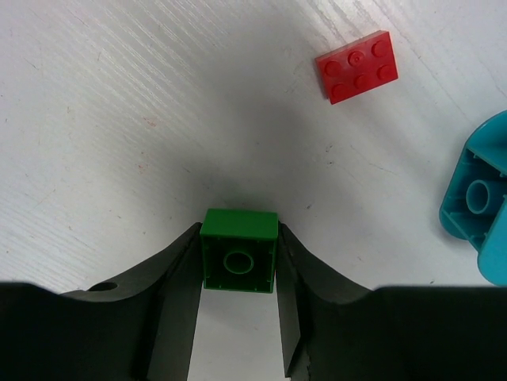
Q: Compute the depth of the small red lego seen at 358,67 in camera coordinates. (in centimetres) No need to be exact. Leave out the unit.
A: 11
